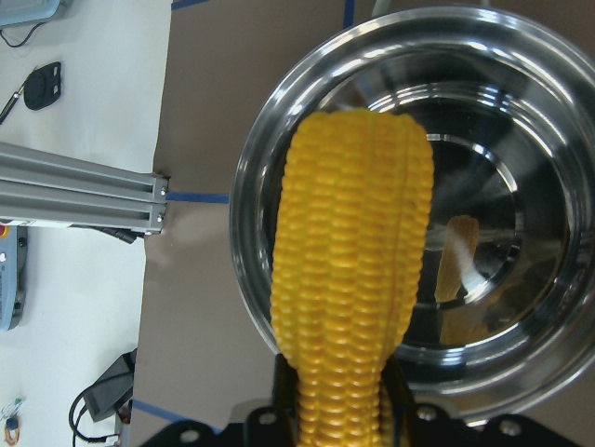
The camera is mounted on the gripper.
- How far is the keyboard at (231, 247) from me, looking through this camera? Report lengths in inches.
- no keyboard in this image
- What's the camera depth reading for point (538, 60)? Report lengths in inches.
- 9.1 in
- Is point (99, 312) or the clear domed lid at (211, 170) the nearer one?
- no clear domed lid in this image
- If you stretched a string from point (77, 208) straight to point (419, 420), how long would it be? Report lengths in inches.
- 15.6 in
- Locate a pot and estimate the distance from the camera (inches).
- (520, 121), 11.2 in
